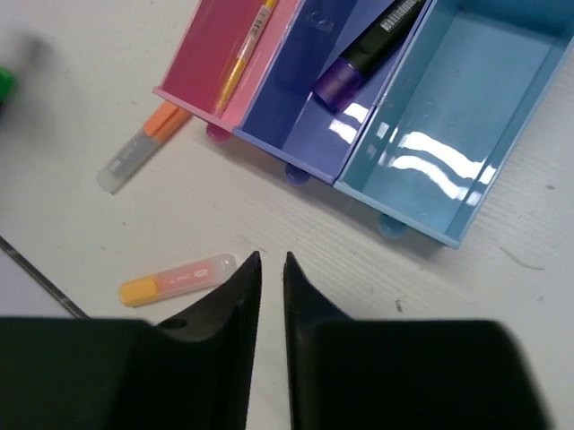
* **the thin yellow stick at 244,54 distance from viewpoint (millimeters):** 300
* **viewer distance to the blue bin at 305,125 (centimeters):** 28.5
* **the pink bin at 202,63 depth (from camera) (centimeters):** 27.0
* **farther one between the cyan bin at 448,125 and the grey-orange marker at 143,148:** grey-orange marker
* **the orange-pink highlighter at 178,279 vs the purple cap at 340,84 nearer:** purple cap
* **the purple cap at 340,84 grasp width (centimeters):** 3.3
